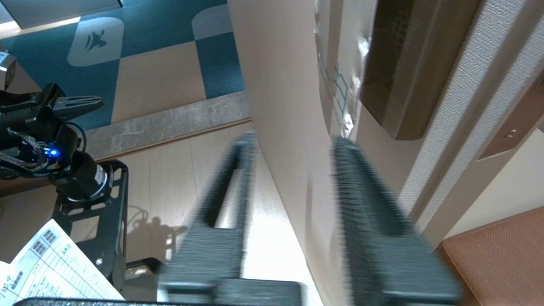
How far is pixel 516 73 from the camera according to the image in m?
0.142

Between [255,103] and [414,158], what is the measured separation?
2.847ft

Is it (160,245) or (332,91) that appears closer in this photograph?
(332,91)

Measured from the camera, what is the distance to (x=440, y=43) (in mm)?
157

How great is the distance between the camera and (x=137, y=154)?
1.482 metres

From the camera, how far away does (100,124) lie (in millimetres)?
1699

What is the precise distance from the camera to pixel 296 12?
374 mm

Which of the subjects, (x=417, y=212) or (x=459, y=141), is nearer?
(x=459, y=141)

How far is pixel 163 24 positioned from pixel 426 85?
266.2cm

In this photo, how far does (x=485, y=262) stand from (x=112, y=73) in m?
2.278

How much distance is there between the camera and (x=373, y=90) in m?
0.220

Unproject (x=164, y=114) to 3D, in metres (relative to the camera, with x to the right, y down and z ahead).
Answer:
(-0.607, -0.216, 1.639)

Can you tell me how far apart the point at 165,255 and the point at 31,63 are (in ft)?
7.713

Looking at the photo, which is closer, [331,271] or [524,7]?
[524,7]

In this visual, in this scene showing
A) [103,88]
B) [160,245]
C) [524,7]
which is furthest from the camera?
[103,88]

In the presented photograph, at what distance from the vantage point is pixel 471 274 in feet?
1.482

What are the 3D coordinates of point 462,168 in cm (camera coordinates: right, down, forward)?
(12.7, 1.0, 19.8)

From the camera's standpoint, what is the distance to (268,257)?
1.036 metres

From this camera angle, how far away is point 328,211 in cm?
53.3

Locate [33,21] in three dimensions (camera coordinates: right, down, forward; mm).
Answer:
(-2247, -1239, 2711)

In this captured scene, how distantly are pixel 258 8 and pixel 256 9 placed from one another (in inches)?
0.74

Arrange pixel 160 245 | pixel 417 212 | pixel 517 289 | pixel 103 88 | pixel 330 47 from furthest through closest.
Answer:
pixel 103 88
pixel 160 245
pixel 517 289
pixel 417 212
pixel 330 47

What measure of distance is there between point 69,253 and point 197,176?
944mm
